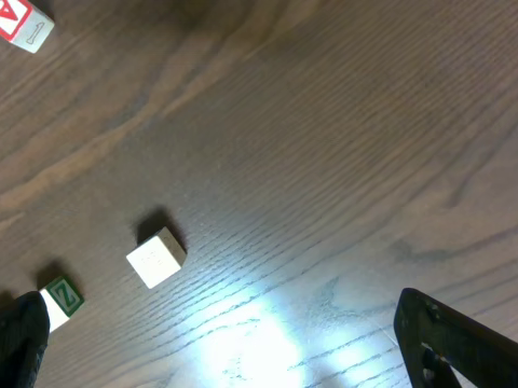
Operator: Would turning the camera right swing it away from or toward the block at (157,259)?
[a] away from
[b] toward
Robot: a
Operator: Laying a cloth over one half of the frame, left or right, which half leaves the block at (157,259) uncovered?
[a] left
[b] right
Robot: b
